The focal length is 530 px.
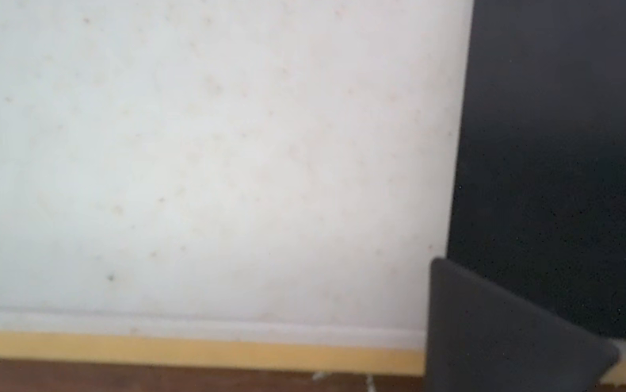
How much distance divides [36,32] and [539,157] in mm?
113

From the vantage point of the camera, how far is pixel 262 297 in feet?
0.37

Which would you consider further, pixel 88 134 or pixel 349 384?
pixel 88 134

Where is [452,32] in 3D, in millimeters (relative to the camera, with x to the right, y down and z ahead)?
(32, -35, 120)

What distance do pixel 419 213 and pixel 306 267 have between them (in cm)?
2.5

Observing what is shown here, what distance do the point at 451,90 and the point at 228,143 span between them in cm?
4.9

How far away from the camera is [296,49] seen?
0.13m

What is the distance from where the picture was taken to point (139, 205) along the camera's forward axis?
0.401 ft

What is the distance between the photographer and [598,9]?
10.6 cm

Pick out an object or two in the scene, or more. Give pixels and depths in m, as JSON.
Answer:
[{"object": "cream cutting board", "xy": [84, 41], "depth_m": 0.136}, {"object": "black knife", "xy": [612, 41], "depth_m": 0.103}]

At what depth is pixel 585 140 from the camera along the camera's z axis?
98 millimetres

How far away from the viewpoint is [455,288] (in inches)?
3.55

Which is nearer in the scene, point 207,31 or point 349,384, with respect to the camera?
point 349,384

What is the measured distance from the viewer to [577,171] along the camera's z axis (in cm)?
9.7

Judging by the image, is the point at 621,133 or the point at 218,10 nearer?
the point at 621,133

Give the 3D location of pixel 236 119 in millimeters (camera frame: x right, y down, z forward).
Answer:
(-15, -15, 124)

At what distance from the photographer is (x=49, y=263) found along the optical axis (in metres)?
0.12
